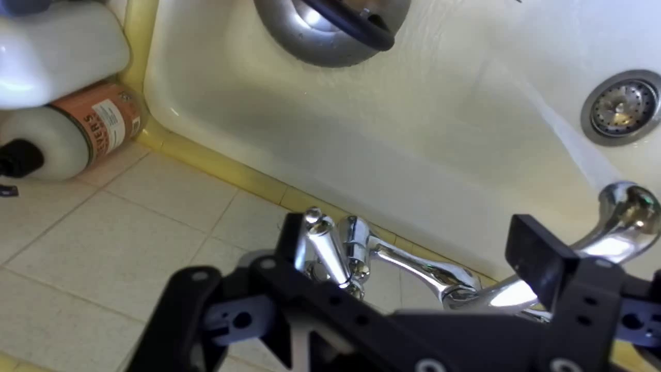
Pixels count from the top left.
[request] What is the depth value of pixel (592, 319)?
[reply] 3.4 inches.
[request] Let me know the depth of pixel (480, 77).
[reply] 20.7 inches.
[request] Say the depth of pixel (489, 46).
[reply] 19.8 inches.
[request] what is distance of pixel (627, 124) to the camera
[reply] 21.2 inches.
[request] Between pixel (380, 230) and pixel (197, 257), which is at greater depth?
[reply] Pixel (380, 230).
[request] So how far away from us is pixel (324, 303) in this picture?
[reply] 3.6 inches.
